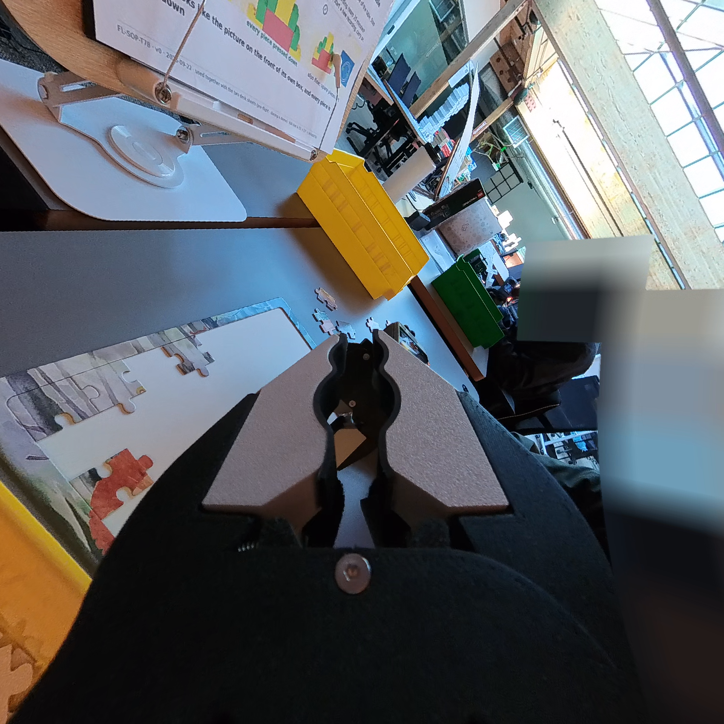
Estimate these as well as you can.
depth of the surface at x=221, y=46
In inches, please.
That's 8.9in.
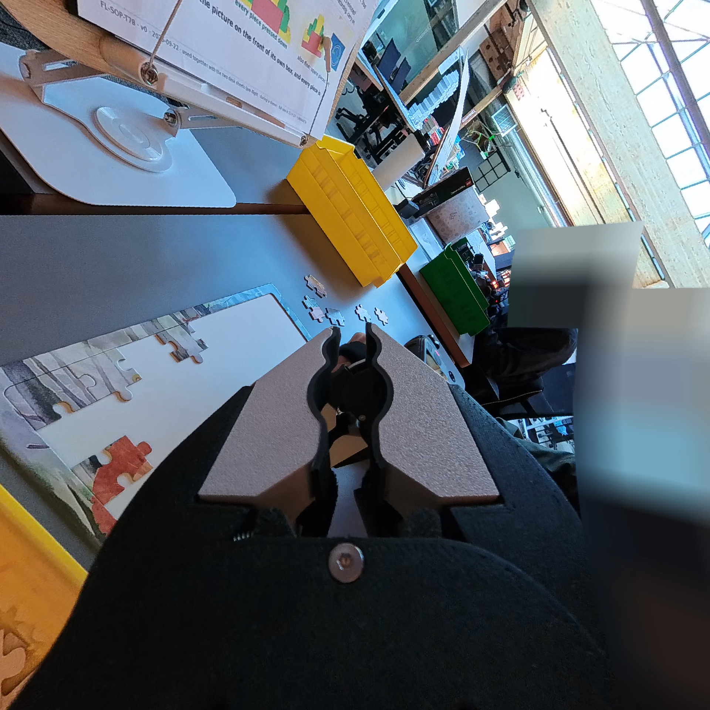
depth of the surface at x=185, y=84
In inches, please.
That's 8.4in.
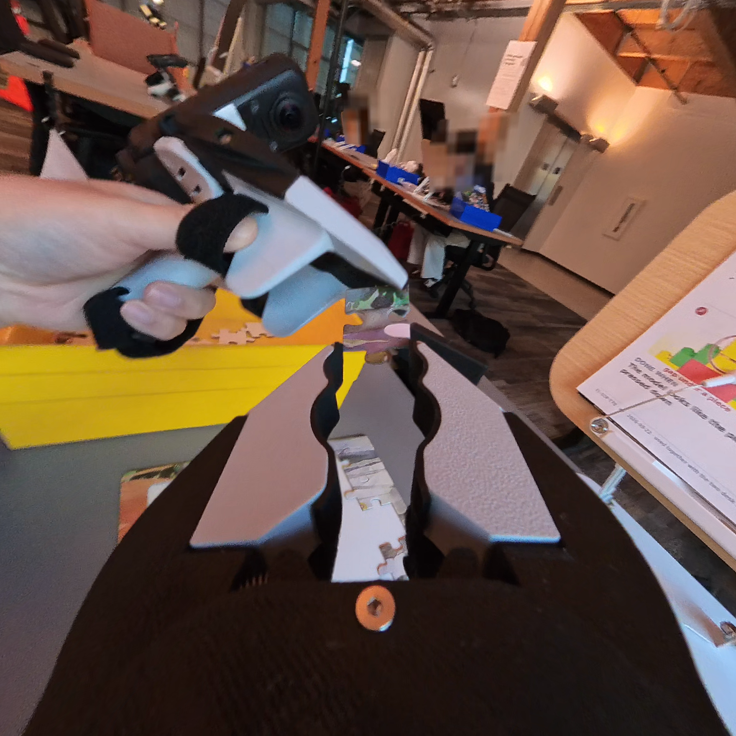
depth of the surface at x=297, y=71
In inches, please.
That's 8.1in.
